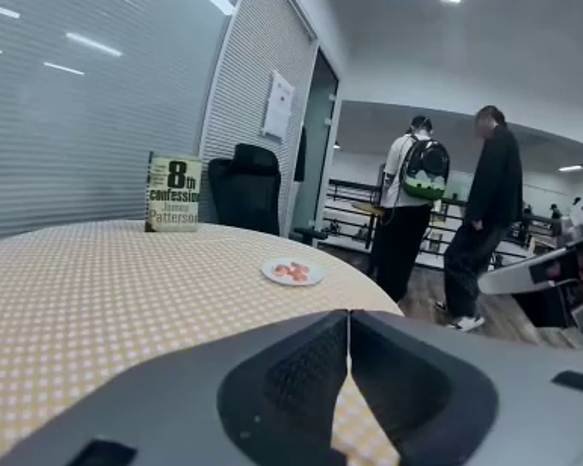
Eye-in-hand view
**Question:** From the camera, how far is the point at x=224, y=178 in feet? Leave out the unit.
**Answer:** 4.1

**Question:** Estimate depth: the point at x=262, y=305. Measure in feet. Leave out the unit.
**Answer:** 1.4

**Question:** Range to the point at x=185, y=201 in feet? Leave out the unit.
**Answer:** 2.5

